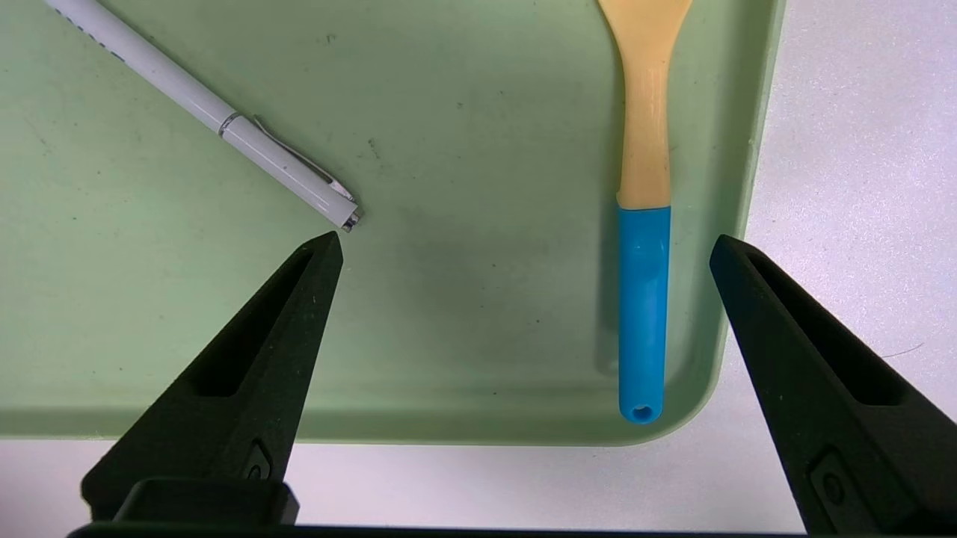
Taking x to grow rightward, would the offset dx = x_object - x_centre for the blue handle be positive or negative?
Positive.
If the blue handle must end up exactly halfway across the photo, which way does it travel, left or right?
Left.
